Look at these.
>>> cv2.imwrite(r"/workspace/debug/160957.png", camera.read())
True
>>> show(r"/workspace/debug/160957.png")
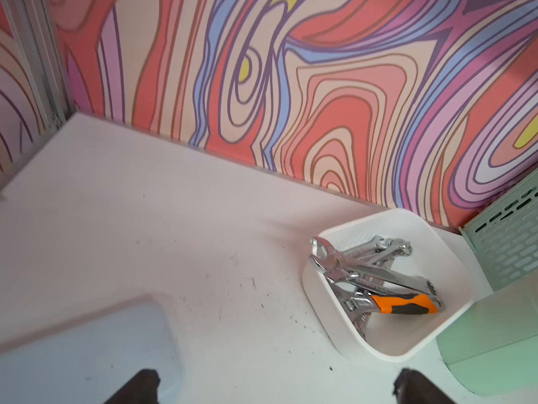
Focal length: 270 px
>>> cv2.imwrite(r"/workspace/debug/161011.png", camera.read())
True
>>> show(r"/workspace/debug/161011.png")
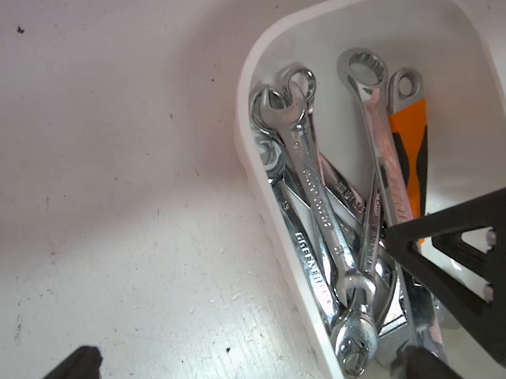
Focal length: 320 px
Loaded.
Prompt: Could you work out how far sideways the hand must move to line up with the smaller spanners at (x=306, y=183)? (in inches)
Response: 1.6 inches to the right.

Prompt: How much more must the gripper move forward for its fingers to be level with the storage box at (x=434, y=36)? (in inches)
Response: 6.7 inches.

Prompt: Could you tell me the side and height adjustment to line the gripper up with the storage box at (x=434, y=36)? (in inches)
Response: 4.9 inches to the right / 3.0 inches up.

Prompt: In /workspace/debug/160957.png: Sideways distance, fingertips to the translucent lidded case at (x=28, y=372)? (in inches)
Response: 7.6 inches to the left.

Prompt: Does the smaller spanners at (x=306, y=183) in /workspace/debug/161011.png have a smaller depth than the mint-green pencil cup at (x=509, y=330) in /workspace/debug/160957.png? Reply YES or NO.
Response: YES.

